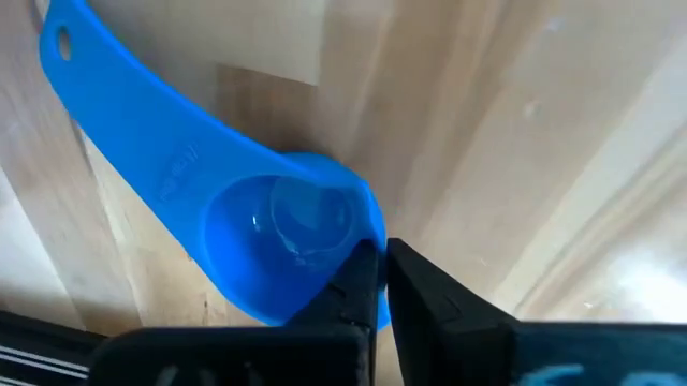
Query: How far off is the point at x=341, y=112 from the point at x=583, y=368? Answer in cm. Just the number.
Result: 9.3
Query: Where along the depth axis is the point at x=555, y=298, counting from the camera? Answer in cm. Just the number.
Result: 14.7
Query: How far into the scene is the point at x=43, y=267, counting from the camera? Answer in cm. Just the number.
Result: 19.6
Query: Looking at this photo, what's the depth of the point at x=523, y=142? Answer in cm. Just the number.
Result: 10.9
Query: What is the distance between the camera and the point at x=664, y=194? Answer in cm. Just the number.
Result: 11.2
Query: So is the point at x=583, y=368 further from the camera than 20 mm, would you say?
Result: yes
